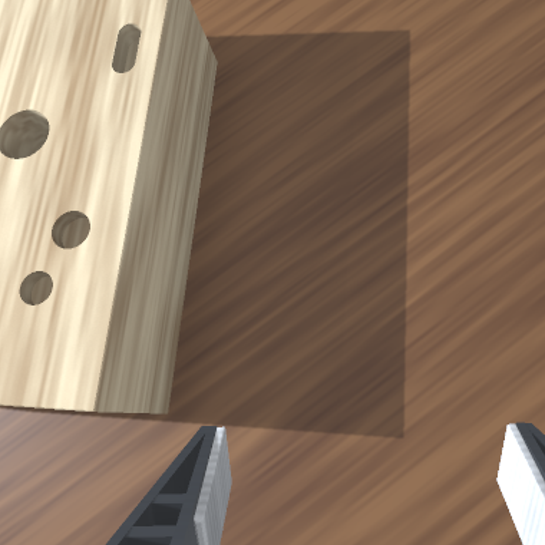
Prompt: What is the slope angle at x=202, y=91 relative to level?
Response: 90 deg

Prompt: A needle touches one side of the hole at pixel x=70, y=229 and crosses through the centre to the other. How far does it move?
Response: 2 cm

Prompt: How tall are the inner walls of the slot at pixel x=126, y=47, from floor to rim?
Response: 1 cm

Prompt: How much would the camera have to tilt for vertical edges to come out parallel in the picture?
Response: 70 deg

